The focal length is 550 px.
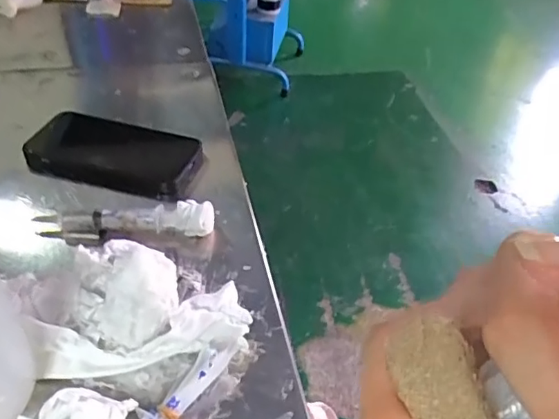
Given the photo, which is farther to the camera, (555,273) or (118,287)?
(118,287)

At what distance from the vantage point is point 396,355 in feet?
0.45

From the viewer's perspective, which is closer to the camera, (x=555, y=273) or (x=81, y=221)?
(x=555, y=273)

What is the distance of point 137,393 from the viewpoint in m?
0.34

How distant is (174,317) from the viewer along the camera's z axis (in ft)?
1.14

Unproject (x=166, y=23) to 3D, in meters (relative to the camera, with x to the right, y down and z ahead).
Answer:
(-0.145, -0.239, 0.719)

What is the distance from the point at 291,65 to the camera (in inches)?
92.15

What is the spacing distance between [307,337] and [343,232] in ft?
1.20

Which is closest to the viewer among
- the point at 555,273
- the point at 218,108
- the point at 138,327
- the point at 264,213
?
the point at 555,273

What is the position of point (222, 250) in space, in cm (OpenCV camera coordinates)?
(-4.4, 3.2, 42.9)

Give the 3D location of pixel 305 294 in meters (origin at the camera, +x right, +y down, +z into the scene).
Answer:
(0.063, 0.203, 1.303)

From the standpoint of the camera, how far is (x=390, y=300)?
4.471ft

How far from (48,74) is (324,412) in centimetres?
66.6

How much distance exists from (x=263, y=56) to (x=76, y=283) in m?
1.64

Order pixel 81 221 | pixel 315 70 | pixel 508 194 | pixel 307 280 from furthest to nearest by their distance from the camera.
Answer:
pixel 315 70
pixel 508 194
pixel 307 280
pixel 81 221

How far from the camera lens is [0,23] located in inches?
27.70

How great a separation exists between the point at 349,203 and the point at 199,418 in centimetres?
120.4

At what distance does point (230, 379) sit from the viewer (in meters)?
0.34

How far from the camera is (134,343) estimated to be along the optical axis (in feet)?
1.12

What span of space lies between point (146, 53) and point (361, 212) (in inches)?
37.06

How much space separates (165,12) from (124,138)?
0.30m

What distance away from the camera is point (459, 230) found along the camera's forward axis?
5.325 ft

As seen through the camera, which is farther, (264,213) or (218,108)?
(264,213)
